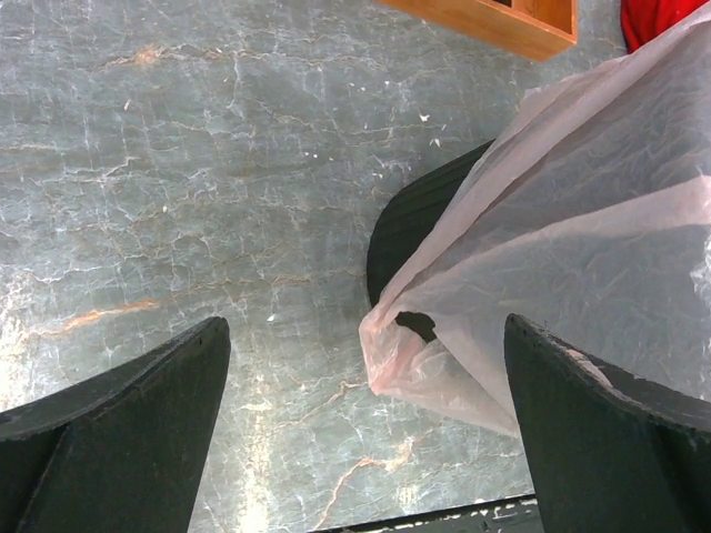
(1) In this picture, how far from the camera is the surface at [677, 489]? No need to be exact.
Solution: 6 cm
(2) How long would a straight line from the surface at [23, 311] to the surface at [186, 370] be? No need to be exact.
Solution: 24 cm
(3) Is the distance from the camera to the surface at [204, 368] greater than the distance to the surface at [442, 317]? True or false?
Solution: false
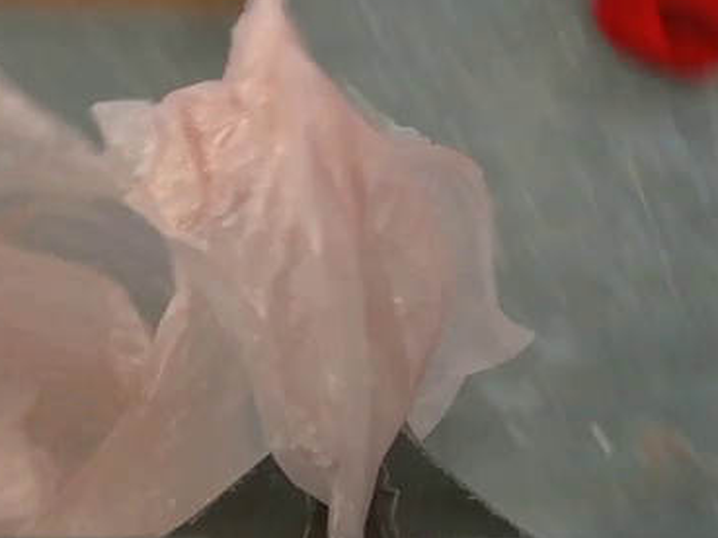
(4) In this picture, how far from the camera is the surface at [678, 4]? No need to be exact.
Solution: 36 cm
(5) How long would a straight line from the surface at [678, 4] to the surface at [484, 86] be? No need to be exact.
Solution: 9 cm
